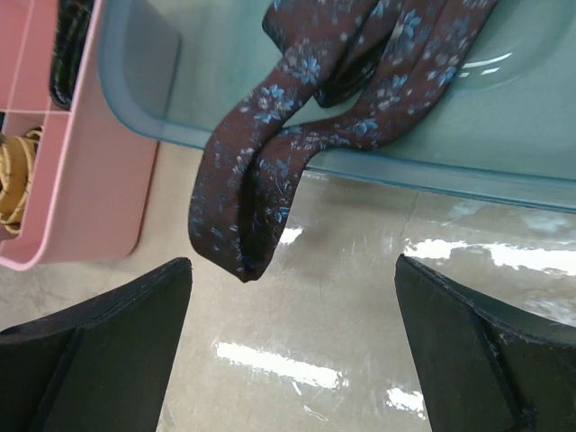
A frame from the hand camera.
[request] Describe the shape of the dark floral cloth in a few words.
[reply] Long, folded strip
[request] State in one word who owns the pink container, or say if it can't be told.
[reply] Unknown
[request] The blue tub @ <181, 73> within 10 centimetres of the fingers' ends?
[reply] Nope.
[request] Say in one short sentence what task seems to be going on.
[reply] The gripper seems to be moving a dark floral cloth into or out of a tub.
